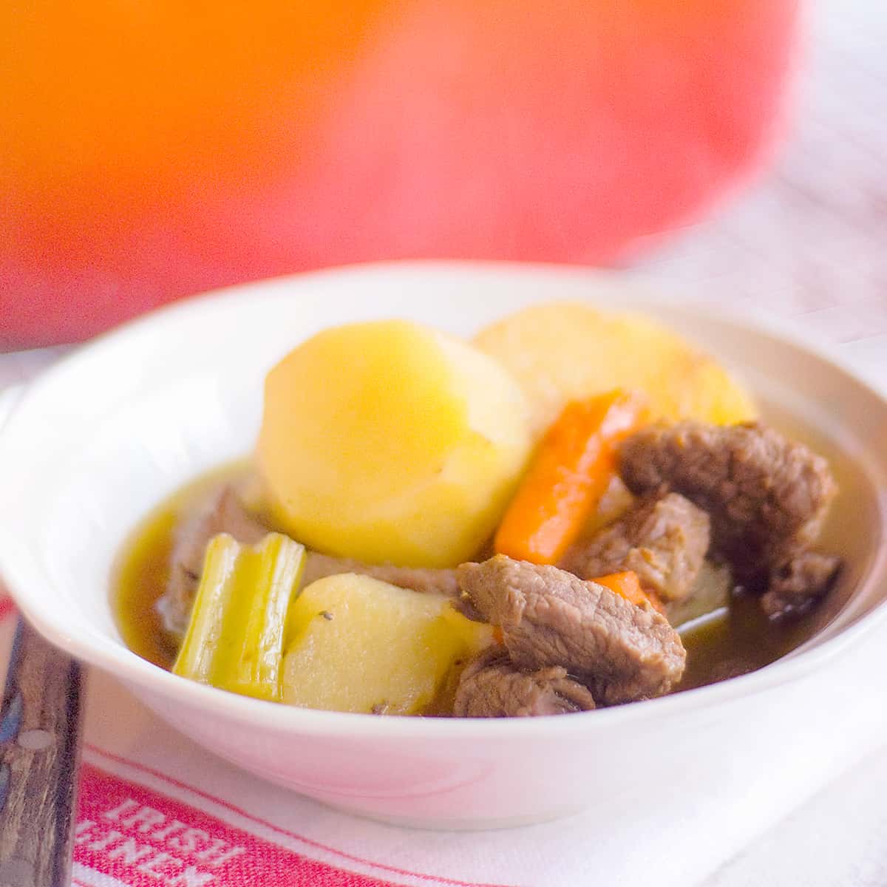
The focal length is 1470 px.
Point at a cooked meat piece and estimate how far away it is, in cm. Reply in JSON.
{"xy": [576, 629], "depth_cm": 23.7}
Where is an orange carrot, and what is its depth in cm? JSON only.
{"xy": [568, 477], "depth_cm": 28.8}
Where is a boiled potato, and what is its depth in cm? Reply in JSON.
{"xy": [607, 364], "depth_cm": 31.7}
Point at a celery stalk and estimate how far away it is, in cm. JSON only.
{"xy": [241, 615], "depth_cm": 26.6}
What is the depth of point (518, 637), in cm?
24.1
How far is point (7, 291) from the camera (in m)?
0.398
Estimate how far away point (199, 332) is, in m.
0.337
